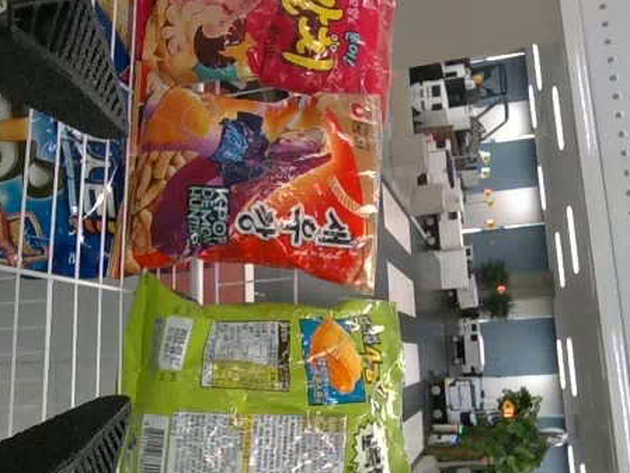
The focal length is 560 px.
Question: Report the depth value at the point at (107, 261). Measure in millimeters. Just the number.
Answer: 474

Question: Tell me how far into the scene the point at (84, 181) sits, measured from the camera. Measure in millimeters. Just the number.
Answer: 474

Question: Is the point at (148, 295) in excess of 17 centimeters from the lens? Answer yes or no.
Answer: yes

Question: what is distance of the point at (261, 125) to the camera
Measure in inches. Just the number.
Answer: 17.5

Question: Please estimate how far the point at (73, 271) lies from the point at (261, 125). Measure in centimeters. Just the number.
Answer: 19.9

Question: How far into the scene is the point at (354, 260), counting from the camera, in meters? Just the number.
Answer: 0.420

